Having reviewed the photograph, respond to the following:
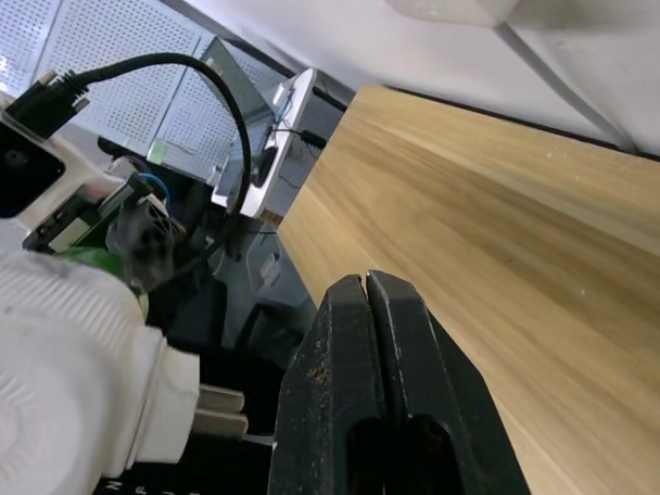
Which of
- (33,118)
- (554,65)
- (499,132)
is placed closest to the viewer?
(33,118)

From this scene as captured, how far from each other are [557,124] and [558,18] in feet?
0.55

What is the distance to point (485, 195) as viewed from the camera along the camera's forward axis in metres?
0.38

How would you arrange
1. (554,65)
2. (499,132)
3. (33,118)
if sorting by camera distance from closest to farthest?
(33,118), (554,65), (499,132)

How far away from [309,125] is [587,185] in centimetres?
80.1

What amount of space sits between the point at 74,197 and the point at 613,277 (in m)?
0.32

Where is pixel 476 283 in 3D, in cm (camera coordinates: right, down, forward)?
(12.3, 3.1, 35.6)

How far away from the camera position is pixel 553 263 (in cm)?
30.8

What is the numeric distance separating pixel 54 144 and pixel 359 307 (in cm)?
18.7

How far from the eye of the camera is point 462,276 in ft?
1.21

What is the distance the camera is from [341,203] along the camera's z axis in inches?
23.74

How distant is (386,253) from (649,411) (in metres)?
0.28

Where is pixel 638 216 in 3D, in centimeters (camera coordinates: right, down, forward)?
(20.1, -2.0, 27.1)

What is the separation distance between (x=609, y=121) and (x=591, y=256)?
0.10 m

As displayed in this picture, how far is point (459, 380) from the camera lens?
6.5 cm

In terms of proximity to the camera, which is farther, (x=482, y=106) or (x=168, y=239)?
(x=482, y=106)

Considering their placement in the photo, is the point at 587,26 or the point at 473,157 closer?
the point at 587,26

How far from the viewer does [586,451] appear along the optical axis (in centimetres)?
24.9

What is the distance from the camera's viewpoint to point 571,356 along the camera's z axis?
27.5 cm

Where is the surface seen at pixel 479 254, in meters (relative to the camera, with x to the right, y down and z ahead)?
(0.129, 0.006, 0.364)

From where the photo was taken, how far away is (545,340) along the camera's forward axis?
0.29 meters

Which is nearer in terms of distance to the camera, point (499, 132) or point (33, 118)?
point (33, 118)

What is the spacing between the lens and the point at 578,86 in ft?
0.91
